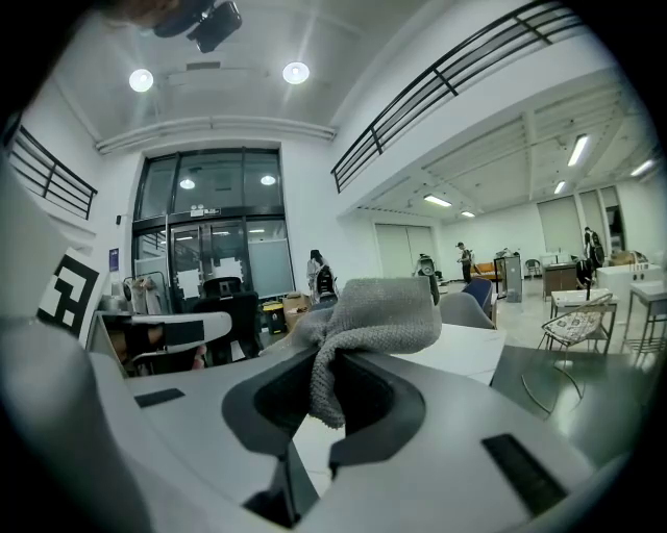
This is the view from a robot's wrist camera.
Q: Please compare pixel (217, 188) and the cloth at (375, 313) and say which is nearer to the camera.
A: the cloth at (375, 313)
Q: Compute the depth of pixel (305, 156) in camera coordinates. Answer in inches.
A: about 136.6 inches
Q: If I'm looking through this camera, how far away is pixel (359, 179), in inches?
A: about 107.8 inches
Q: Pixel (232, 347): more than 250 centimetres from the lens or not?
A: no
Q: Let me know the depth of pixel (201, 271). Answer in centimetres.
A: about 263.7 centimetres
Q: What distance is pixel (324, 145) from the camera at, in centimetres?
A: about 370.5 centimetres
